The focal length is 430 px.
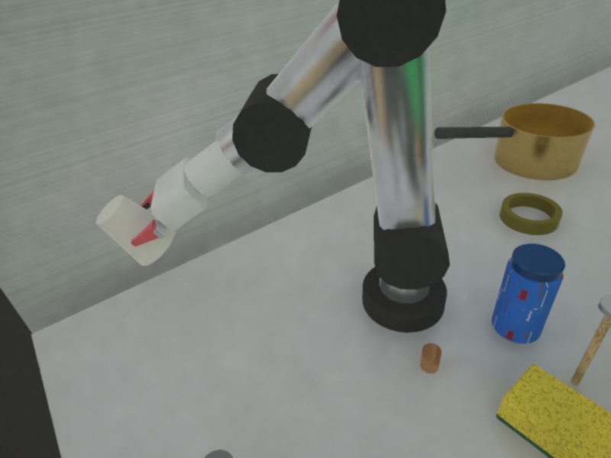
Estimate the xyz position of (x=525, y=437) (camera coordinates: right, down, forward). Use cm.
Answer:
(23.9, 22.7, 47.2)

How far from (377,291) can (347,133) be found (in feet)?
1.370

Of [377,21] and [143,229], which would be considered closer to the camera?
[377,21]

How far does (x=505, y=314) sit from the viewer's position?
21.91 inches

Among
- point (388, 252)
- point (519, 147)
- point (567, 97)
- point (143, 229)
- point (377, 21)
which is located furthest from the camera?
point (567, 97)

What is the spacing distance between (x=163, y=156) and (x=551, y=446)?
2.114 feet

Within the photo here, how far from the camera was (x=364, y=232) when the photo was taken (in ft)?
2.571

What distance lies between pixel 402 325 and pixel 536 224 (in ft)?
1.067

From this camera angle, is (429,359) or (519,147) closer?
(429,359)

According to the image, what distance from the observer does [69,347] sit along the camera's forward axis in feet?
2.038

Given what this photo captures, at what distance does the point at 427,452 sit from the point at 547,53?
1.189 metres

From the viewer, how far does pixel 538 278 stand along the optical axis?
1.641ft

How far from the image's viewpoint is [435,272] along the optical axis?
537mm

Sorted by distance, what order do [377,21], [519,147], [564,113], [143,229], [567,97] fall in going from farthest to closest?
[567,97] → [564,113] → [519,147] → [143,229] → [377,21]

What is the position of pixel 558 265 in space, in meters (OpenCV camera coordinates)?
(0.294, 0.042, 0.505)

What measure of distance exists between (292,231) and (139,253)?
0.943 feet

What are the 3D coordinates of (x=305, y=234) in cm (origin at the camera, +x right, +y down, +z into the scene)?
(-0.1, 1.0, 79.1)

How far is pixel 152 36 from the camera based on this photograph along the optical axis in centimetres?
61.1

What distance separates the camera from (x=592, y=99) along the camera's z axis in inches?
46.08

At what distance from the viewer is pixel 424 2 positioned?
0.359 metres

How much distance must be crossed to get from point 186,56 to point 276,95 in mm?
242

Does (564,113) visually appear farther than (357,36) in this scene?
Yes

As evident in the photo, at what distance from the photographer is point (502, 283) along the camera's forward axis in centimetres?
55.1
